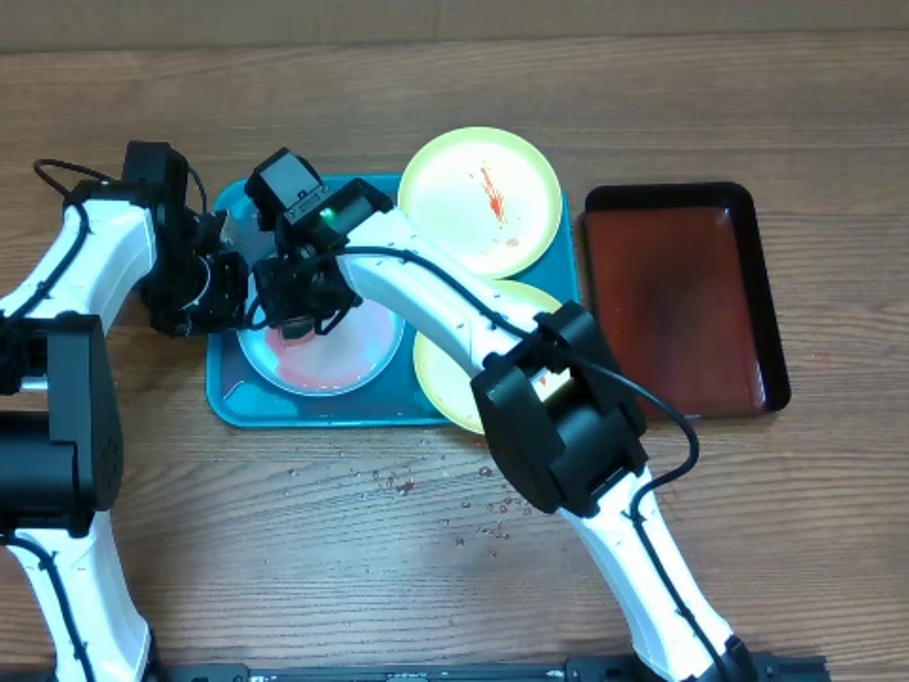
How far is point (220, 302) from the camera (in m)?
0.843
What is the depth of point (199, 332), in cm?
87.3
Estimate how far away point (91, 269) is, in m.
0.583
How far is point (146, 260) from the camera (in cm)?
67.7
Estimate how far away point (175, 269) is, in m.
0.787
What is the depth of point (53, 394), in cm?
51.0
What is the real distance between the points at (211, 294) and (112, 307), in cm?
23.4
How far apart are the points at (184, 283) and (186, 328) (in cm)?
7.1
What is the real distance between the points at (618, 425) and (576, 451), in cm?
3.5
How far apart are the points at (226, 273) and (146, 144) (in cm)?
14.5
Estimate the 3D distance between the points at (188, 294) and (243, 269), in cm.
6.9
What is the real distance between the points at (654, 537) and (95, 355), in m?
0.405
